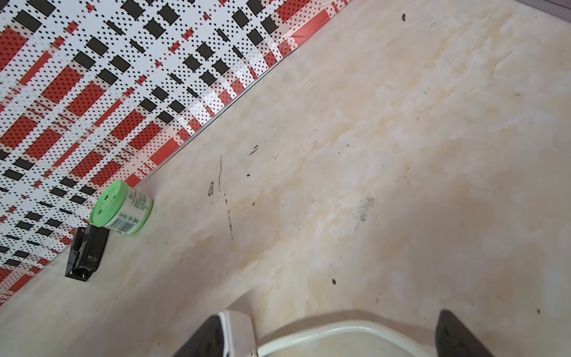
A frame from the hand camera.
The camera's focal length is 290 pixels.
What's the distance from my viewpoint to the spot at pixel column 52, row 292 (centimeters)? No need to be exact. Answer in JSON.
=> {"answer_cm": 56}
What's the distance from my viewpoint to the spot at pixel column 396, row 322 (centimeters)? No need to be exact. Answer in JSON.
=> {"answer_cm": 17}
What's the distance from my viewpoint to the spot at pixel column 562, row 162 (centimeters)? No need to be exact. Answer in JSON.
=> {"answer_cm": 15}
